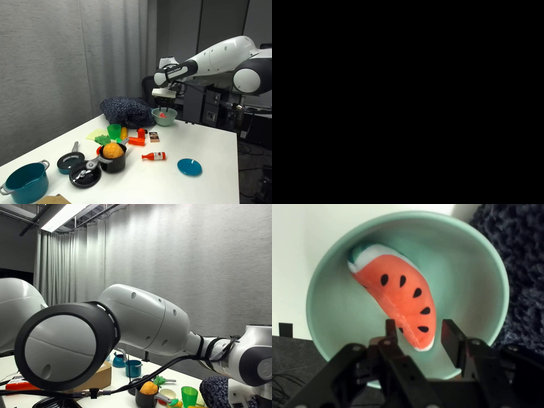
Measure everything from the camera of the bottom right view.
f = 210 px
How broad is the watermelon toy at x=401, y=289? (in inches)
Answer:
2.0 inches
hey which is further back, the pale mint bowl at x=319, y=289 or the watermelon toy at x=401, y=289
Answer:
The watermelon toy
Work out how long the watermelon toy at x=401, y=289 is. (in inches)
Answer:
4.1 inches
